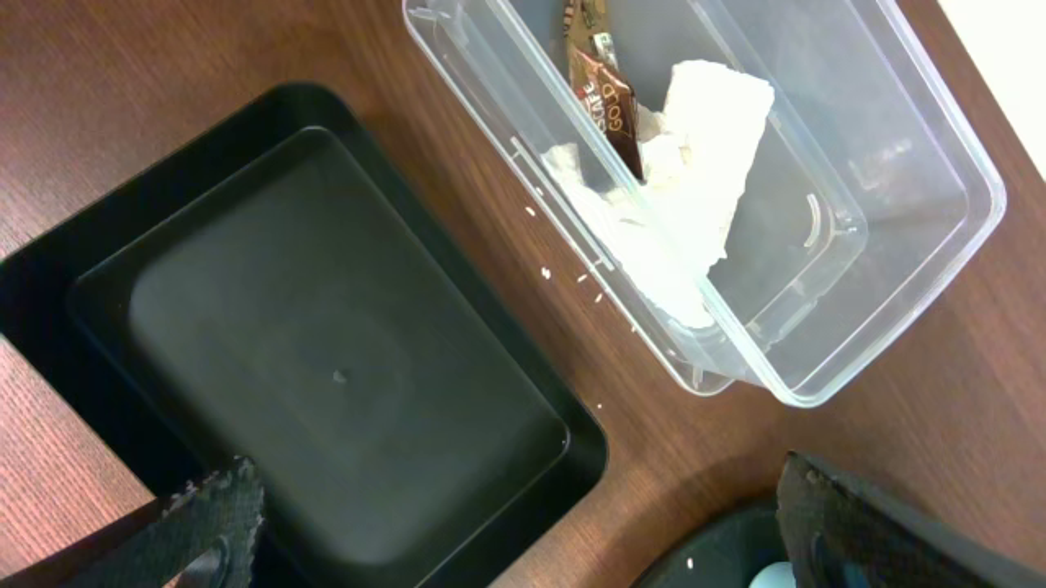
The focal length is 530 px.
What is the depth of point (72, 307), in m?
0.277
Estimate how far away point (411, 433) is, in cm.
31.5
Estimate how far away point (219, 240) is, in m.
0.295
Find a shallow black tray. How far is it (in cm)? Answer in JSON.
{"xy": [252, 312], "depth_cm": 29.8}
